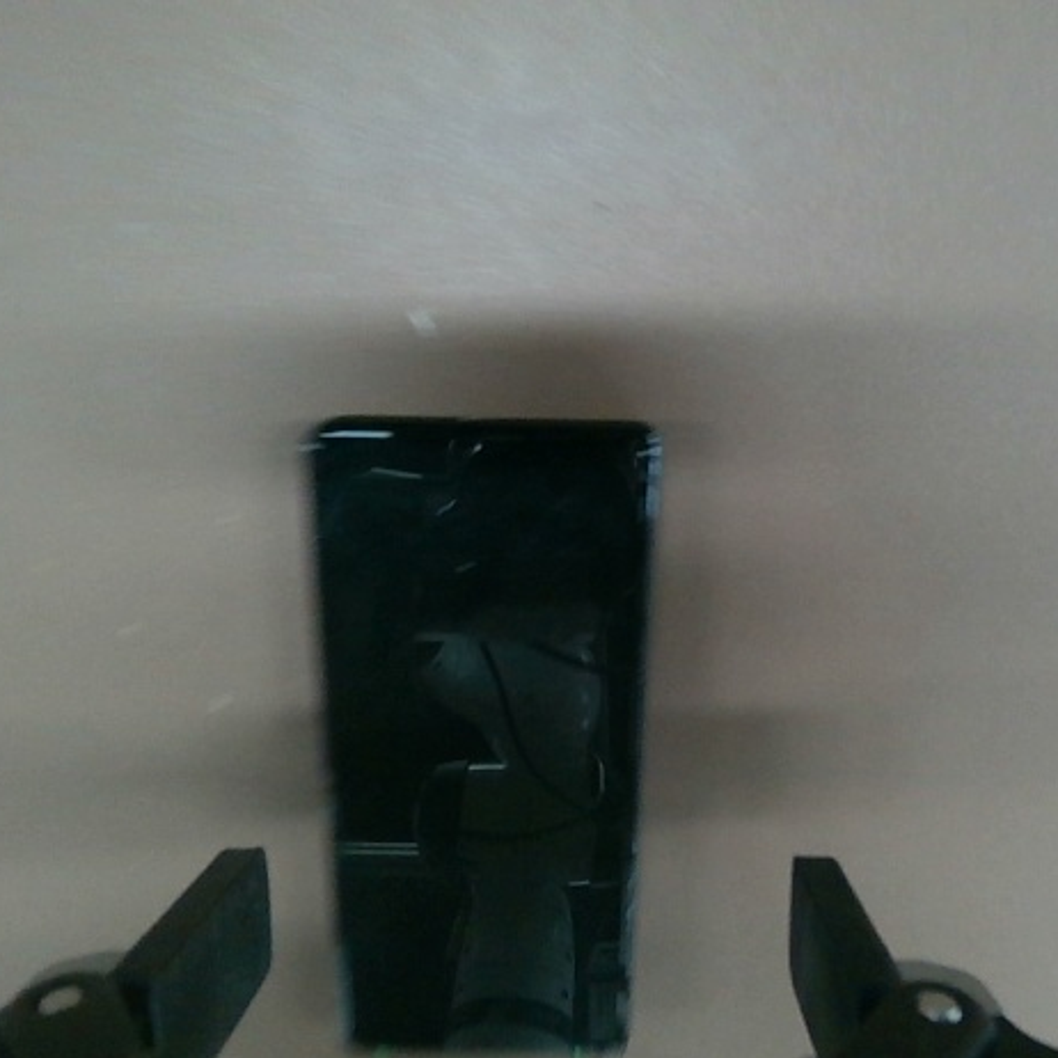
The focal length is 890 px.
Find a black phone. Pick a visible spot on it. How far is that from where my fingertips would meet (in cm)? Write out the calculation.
Where the fingertips would meet: pixel (538, 875), depth ≈ 16.4 cm
Black phone: pixel (482, 543), depth ≈ 16.8 cm
Ahead = object depth - fingertip depth = 16.8 - 16.4 = 0.4 cm
Right of the fingertips ≈ -1.1 cm
Down from the fingertips ≈ -6.2 cm
Straight-line distance = sqrt(ahead^2 + right^2 + down^2) = sqrt(0.4^2 + (-1.1)^2 + (-6.2)^2) = 6.3 cm
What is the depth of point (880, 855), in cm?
21.8
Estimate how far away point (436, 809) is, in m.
0.18
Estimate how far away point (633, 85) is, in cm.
16.5
